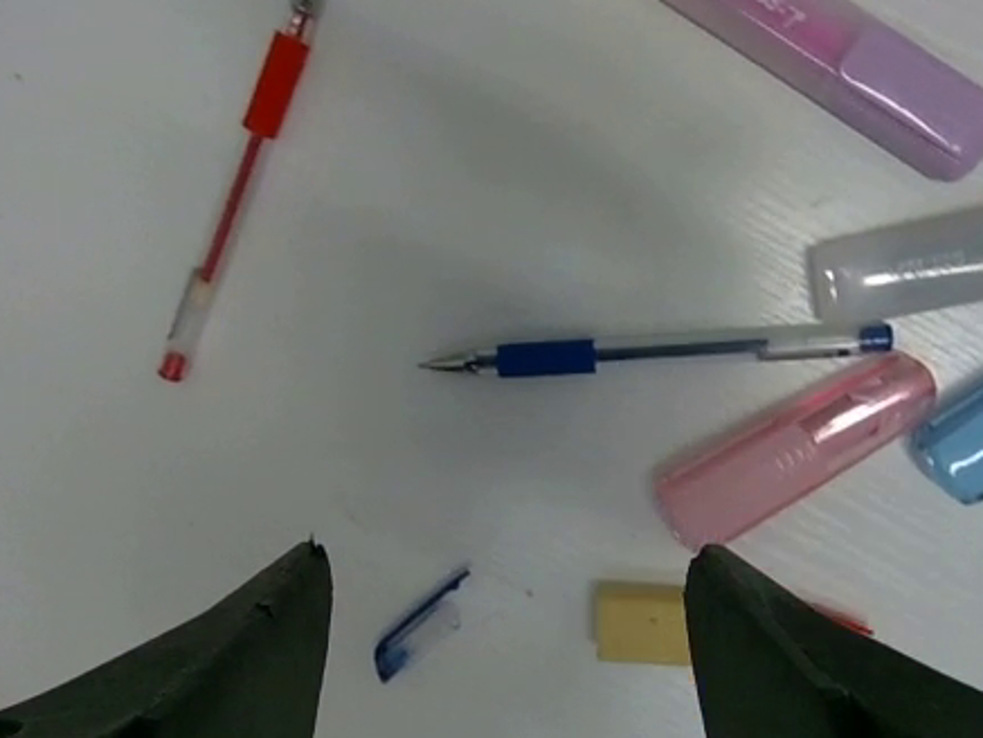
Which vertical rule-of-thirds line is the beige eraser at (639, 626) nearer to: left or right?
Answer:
right
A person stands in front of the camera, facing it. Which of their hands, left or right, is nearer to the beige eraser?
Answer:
left
